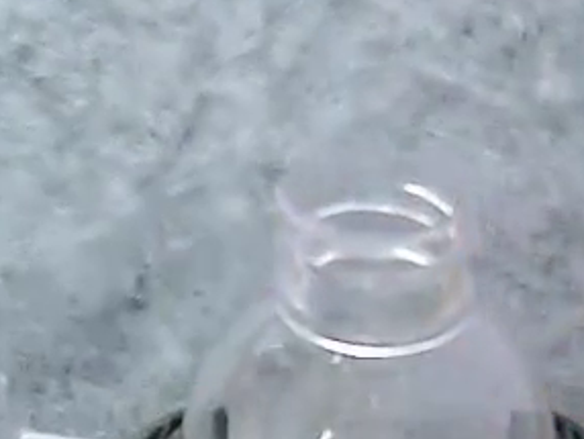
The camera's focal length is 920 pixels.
Query: Report the depth value at the surface at (x=356, y=47).
Result: 27.4 centimetres.
Query: Report the depth value at the surface at (x=388, y=82).
Result: 26.8 centimetres.
Query: Report the depth value at the surface at (x=9, y=286).
Result: 24.1 centimetres.
Query: Report the depth value at the surface at (x=427, y=152).
Result: 25.7 centimetres.
